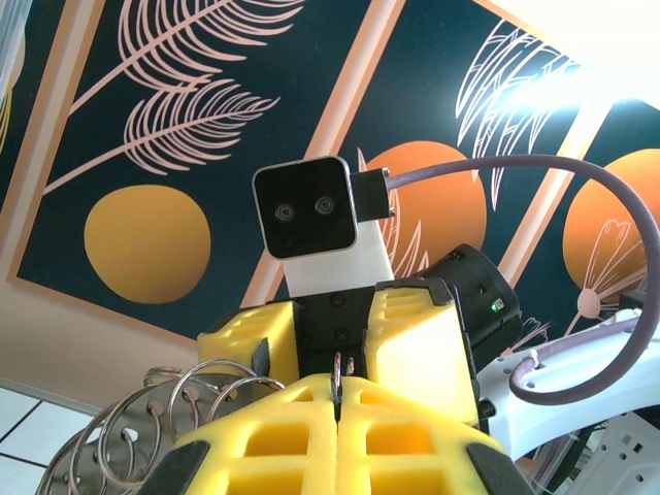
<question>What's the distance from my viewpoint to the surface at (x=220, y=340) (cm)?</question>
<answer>12.0 centimeters</answer>
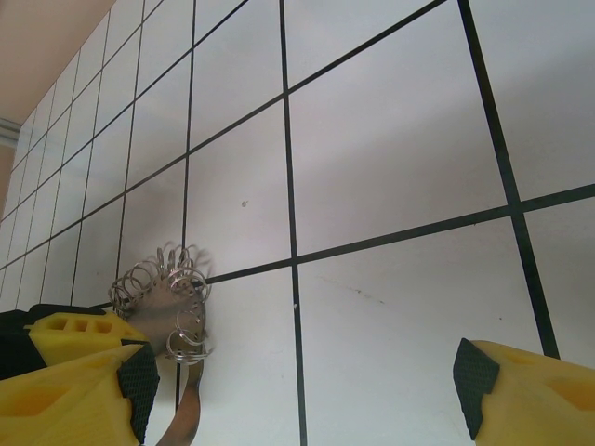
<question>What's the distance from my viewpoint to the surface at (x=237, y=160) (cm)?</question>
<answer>23.3 centimeters</answer>
